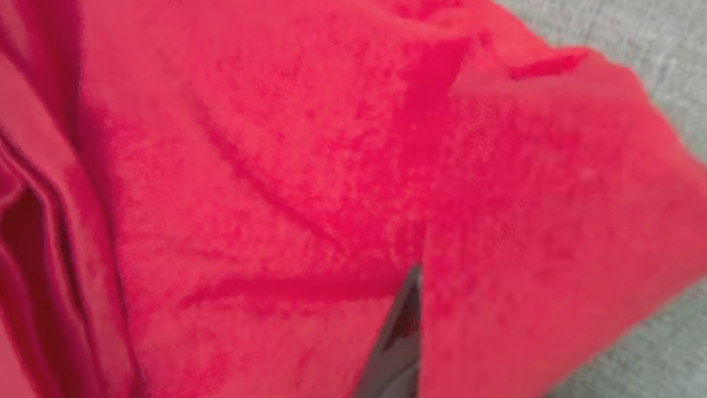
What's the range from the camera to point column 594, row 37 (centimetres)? 9 cm
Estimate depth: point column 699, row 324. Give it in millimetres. 77 mm
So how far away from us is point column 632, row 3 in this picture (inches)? 3 in
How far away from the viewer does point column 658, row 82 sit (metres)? 0.08 m
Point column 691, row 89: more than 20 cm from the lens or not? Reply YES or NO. NO
